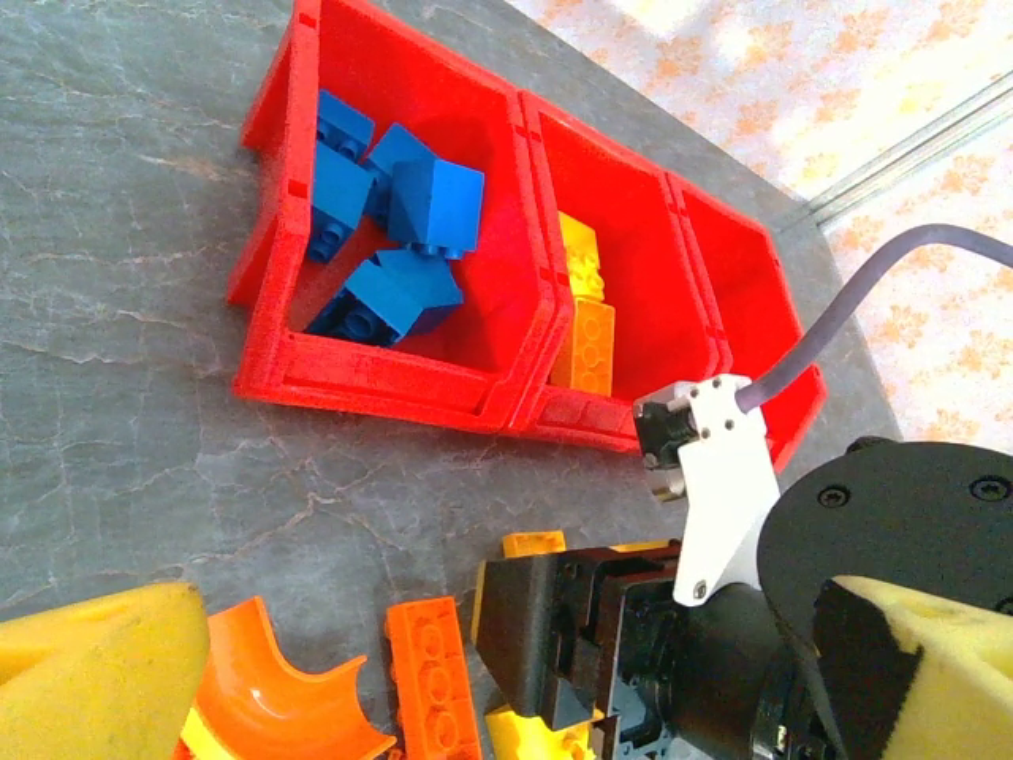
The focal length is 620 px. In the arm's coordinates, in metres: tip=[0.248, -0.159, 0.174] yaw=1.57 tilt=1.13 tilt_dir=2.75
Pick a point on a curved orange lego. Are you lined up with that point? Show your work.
Curved orange lego: pixel (265, 708)
Where the gripper would land if it went straight down: (220, 684)
Gap right in the image ≈ 0.016 m
Gap up in the image ≈ -0.006 m
Image right, in the arm's axes = (cos(yaw), sin(yaw)) = (cos(1.57), sin(1.57)) = (0.001, 1.000)
Image up, in the arm's axes = (-sin(yaw), cos(yaw)) = (-1.000, 0.001)
Move = gap right × image right + gap up × image up = 0.016 × (0.001, 1.000) + (-0.006) × (-1.000, 0.001) = (0.006, 0.016) m
Target = tip + move = (0.248, -0.159) + (0.006, 0.016) = (0.254, -0.143) m
Distance to move = √(0.006² + 0.016²) = 0.017 m
Lined up (within 0.02 m)? 0.017 < 0.02, so yes
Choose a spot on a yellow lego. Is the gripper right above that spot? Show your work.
Yellow lego: pixel (578, 236)
Where the gripper would land if it went straight down: (220, 684)
Gap right in the image ≈ 0.153 m
Gap up in the image ≈ 0.260 m
Image right, in the arm's axes = (cos(yaw), sin(yaw)) = (cos(1.57), sin(1.57)) = (0.001, 1.000)
Image up, in the arm's axes = (-sin(yaw), cos(yaw)) = (-1.000, 0.001)
Move = gap right × image right + gap up × image up = 0.153 × (0.001, 1.000) + 0.260 × (-1.000, 0.001) = (-0.260, 0.153) m
Target = tip + move = (0.248, -0.159) + (-0.260, 0.153) = (-0.012, -0.006) m
Distance to move = √((-0.260)² + 0.153²) = 0.302 m
Lined up (within 0.02 m)? 0.302 ≥ 0.02, so no
